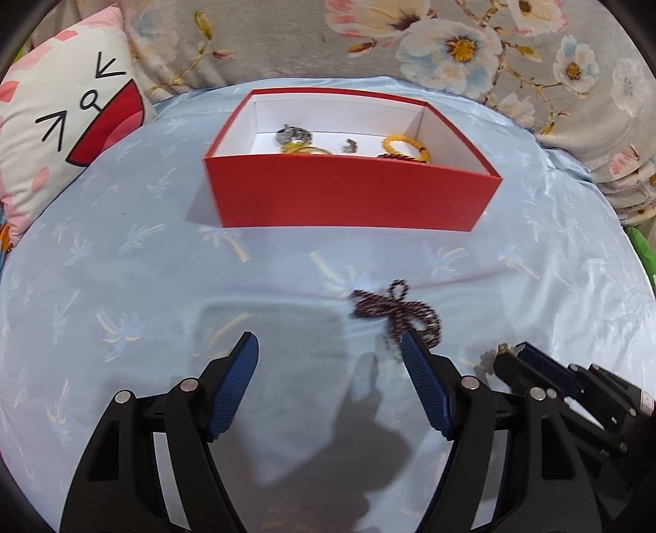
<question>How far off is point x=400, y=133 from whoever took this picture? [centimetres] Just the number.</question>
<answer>31</answer>
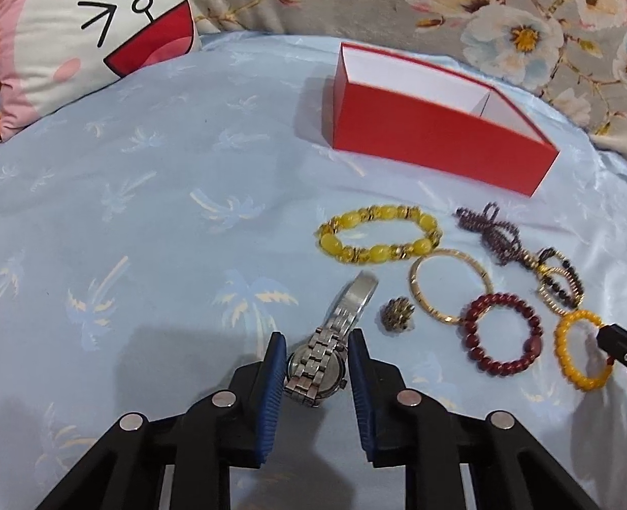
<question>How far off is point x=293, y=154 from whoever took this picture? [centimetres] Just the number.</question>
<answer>25</answer>
